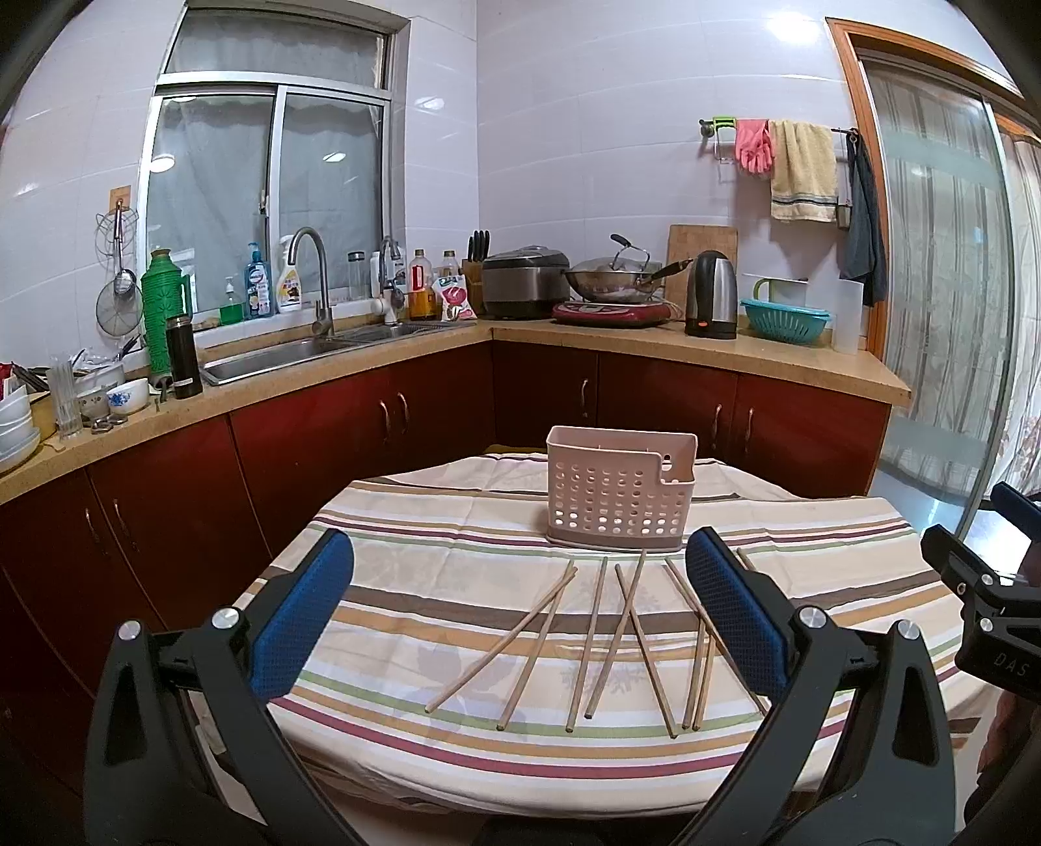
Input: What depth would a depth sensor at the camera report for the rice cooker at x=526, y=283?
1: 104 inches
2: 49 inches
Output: 2: 49 inches
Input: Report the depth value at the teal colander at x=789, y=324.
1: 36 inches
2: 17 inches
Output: 1: 36 inches
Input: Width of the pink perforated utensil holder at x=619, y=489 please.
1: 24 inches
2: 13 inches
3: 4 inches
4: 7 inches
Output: 4: 7 inches
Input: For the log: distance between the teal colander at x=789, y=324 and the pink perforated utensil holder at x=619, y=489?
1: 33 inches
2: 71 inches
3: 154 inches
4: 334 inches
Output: 1: 33 inches
